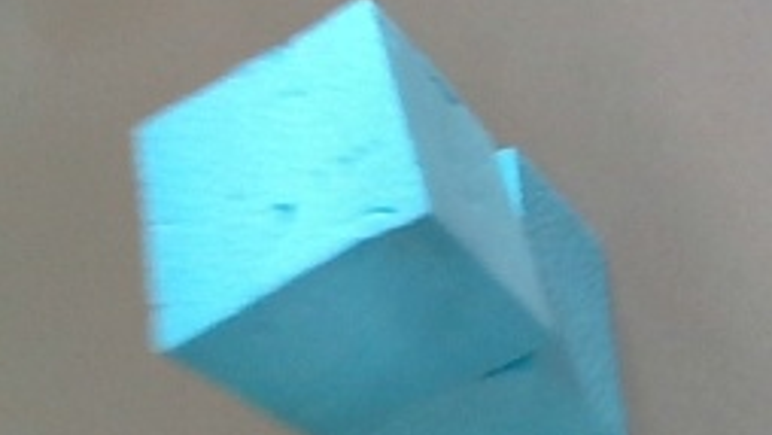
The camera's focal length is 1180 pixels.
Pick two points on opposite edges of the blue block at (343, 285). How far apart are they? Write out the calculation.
True size ≈ 8.1 cm
Endpoints: (242, 68), (400, 407)
Size in pixels = √((400 - 242)² + (407 - 68)²) = 374 px
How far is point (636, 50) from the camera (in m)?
0.361
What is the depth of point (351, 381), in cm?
24.7
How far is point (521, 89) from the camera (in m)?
0.372
